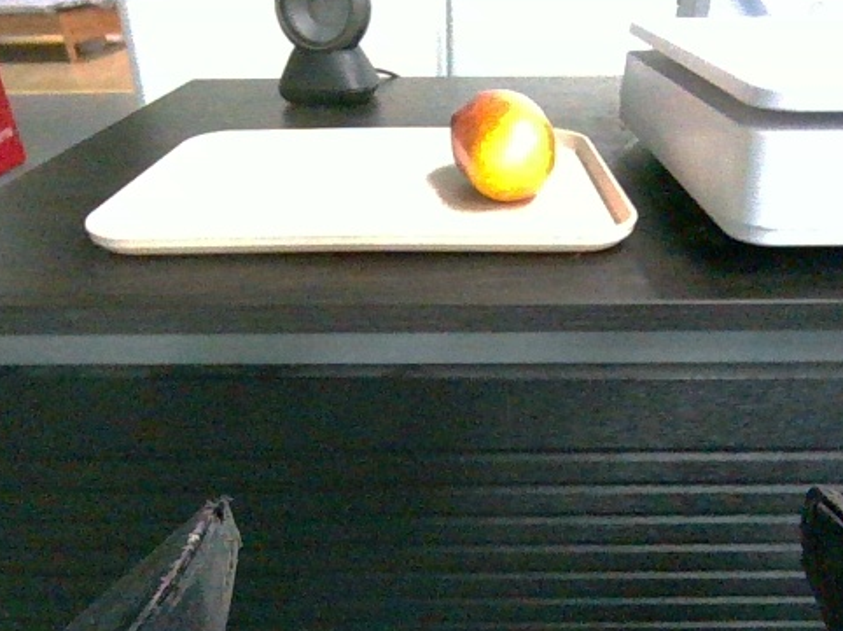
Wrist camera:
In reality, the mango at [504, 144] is 6.0 cm wide.
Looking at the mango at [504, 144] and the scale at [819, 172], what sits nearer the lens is the scale.
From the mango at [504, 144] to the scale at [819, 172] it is 16.7 cm.
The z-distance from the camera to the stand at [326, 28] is 67.5 cm.
